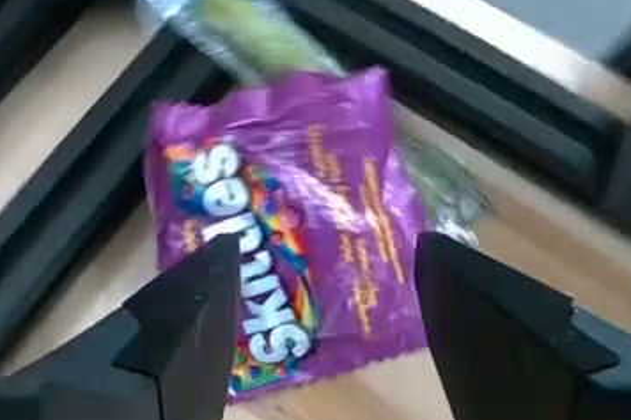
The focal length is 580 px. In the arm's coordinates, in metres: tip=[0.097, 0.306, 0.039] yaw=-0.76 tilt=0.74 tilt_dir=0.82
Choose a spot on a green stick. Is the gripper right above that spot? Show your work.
Green stick: pixel (227, 6)
Where the gripper would land: (326, 292)
Error right in the image ≈ -0.025 m
Error up in the image ≈ 0.073 m
Image right, in the arm's axes = (cos(yaw), sin(yaw)) = (cos(-0.76), sin(-0.76)) = (0.725, -0.689)
Image up, in the arm's axes = (-sin(yaw), cos(yaw)) = (0.689, 0.725)
Move = error right × image right + error up × image up = -0.025 × (0.725, -0.689) + 0.073 × (0.689, 0.725) = (0.032, 0.070) m
Goal = tip + move = (0.097, 0.306) + (0.032, 0.070) = (0.129, 0.376) m
Distance to move = √(0.032² + 0.070²) = 0.077 m
Lined up (within 0.02 m)? 0.077 ≥ 0.02, so no
